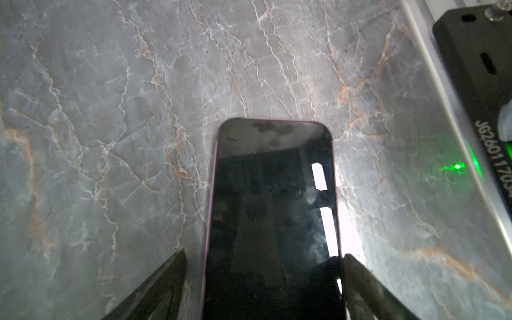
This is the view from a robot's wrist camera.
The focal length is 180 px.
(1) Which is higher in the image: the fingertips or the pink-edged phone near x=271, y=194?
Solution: The pink-edged phone near x=271, y=194.
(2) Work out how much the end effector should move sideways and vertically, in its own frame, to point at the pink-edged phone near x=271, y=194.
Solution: Right 0.7 centimetres and up 2.2 centimetres.
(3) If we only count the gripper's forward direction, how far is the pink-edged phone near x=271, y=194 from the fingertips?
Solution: 2.5 centimetres.
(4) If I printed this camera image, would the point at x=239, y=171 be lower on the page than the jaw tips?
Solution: No.
